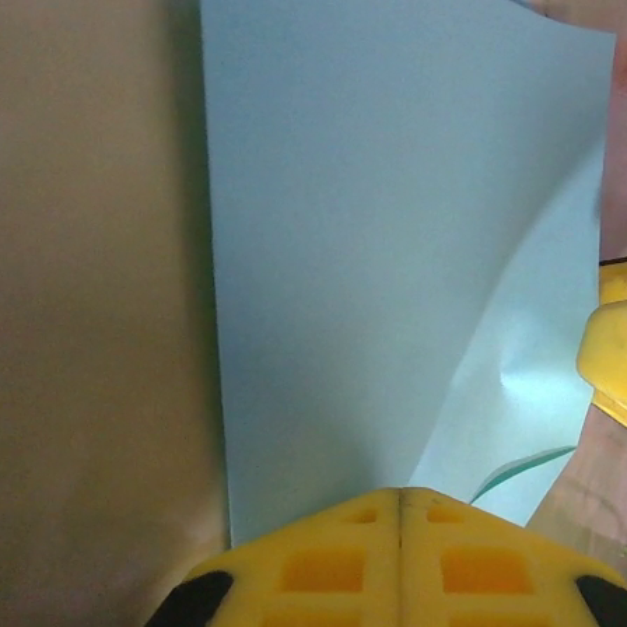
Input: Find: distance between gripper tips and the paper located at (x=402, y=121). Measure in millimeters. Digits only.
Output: 60
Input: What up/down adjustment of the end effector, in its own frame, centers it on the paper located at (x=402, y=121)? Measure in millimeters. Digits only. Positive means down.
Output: -57
